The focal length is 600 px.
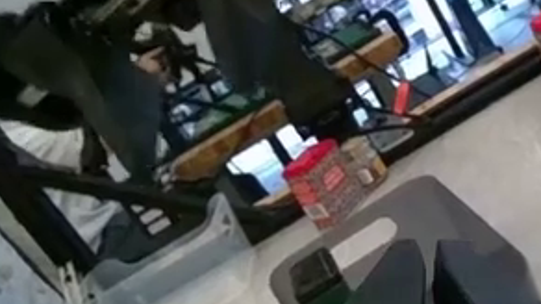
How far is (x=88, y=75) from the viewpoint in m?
0.25

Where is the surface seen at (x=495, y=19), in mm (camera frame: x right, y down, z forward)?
(1280, -759, 3289)

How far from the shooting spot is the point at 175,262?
0.69 m

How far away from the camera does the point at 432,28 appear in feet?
10.71

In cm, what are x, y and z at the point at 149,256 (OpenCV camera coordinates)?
(-14.8, 13.3, 79.8)

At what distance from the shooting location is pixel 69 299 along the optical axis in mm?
791

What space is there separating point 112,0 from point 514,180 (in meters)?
0.38

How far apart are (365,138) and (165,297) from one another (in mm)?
296

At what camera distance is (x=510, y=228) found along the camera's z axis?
17.64 inches

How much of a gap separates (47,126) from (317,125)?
1.535 feet

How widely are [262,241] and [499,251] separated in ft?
1.75

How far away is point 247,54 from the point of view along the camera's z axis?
209mm

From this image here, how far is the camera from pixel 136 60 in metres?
0.28

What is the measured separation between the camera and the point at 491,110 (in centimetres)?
71.8

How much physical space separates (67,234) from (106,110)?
2.034 ft

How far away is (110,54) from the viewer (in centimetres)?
26.8

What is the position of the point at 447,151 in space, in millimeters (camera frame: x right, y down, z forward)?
(207, -1, 682)

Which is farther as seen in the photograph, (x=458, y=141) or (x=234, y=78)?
(x=458, y=141)

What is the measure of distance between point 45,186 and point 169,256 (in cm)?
20.0
